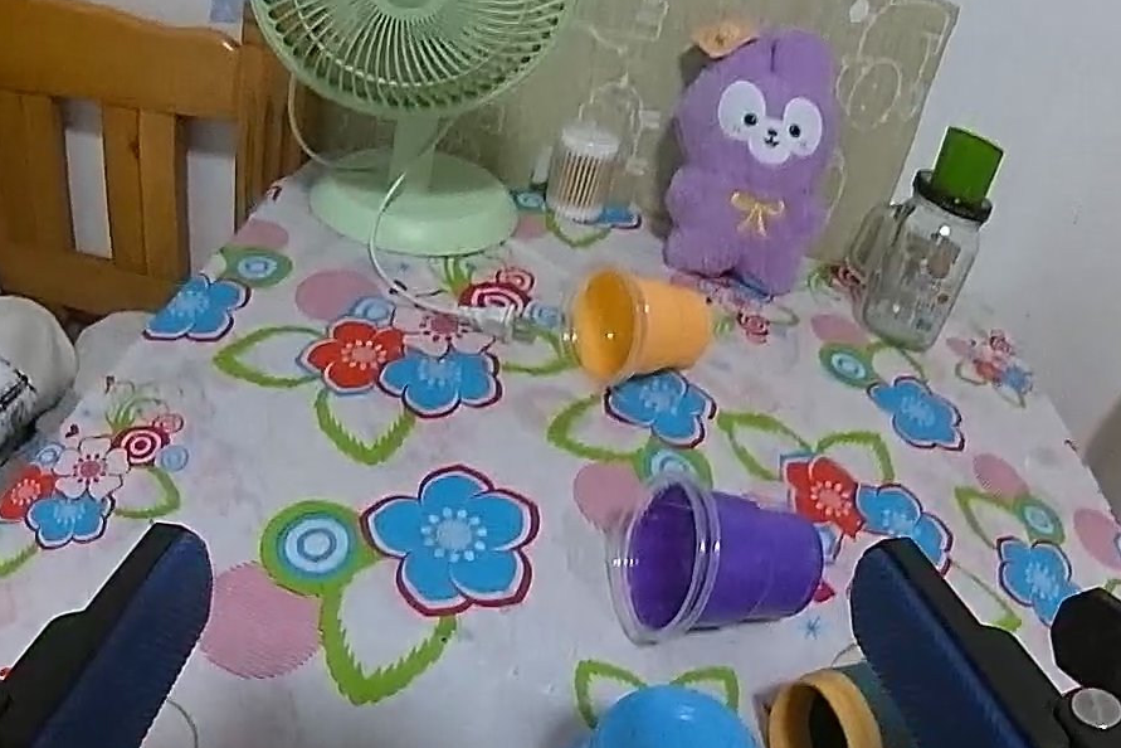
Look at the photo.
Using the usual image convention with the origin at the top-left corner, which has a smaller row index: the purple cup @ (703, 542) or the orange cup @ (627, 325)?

the orange cup

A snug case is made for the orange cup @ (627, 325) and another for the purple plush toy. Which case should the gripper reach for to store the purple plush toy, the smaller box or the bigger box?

the bigger box

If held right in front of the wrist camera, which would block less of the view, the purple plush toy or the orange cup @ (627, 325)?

the orange cup

